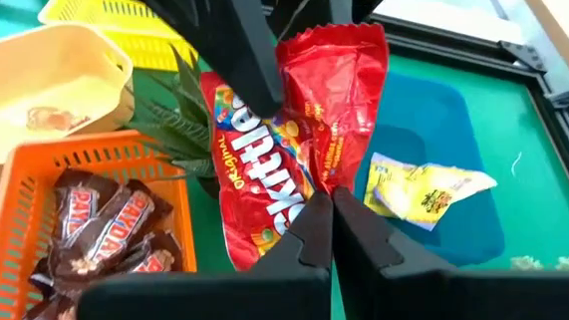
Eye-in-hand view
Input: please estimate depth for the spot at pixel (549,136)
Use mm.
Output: The spot at pixel (549,136) sits about 414 mm away.
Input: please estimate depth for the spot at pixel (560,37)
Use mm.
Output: Close to 555 mm.
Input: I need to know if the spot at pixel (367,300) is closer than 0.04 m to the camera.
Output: No.
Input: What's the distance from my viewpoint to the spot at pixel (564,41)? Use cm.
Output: It's roughly 54.6 cm from the lens.
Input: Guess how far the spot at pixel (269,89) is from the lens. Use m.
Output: Roughly 0.093 m from the viewpoint.
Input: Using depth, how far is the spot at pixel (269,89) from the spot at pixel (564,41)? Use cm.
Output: Roughly 70.2 cm in a straight line.
